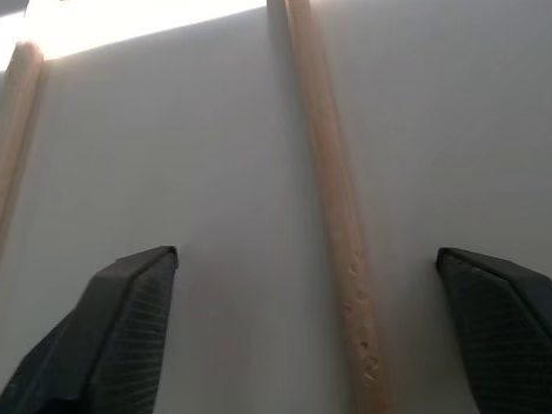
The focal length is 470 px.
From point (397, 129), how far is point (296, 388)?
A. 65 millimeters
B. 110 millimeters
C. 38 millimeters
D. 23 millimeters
A
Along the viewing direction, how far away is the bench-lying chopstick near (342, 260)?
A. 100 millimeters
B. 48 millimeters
A
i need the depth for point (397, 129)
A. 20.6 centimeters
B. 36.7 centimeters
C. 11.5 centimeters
C
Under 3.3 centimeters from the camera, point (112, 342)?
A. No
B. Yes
A
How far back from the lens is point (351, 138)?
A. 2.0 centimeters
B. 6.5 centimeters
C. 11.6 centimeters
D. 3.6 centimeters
C
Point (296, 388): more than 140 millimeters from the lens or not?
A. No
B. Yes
A
